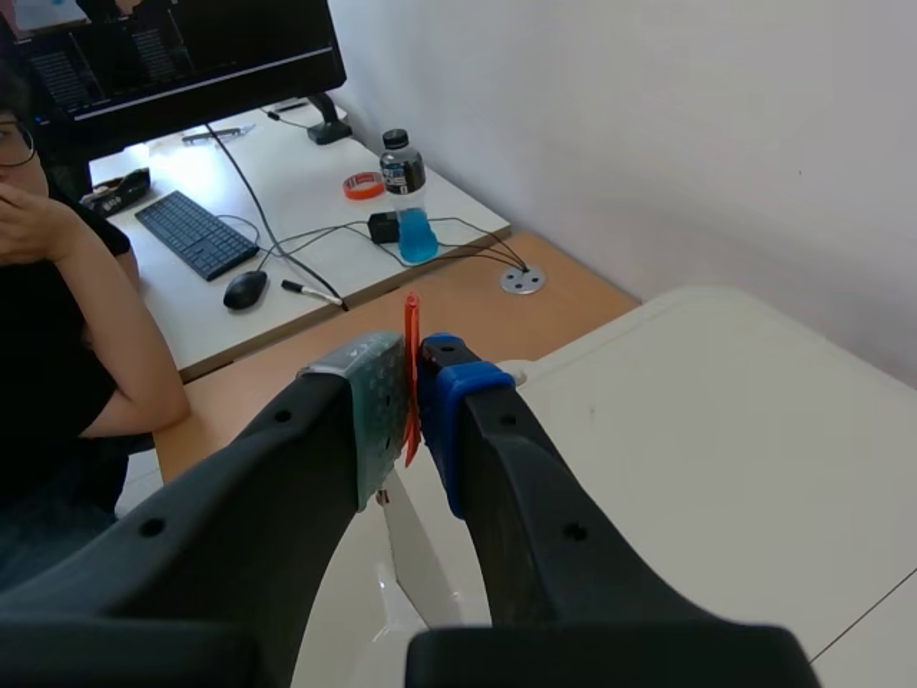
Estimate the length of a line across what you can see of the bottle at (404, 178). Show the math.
Actual span ≈ 22.7 cm
Edges: (393, 129), (423, 260)
Span in the image = √((423 - 393)² + (260 - 129)²) = 134 px
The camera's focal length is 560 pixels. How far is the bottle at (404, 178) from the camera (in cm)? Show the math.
Distance = focal length × actual span / span in the image = 560 × 22.7 / 134 = 94.9 cm
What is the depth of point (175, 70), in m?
1.089
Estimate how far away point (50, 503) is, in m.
0.895
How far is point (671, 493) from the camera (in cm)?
37.6
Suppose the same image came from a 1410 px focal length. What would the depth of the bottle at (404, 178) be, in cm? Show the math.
Distance = focal length × actual span / span in the image = 1410 × 22.7 / 134 = 238.9 cm
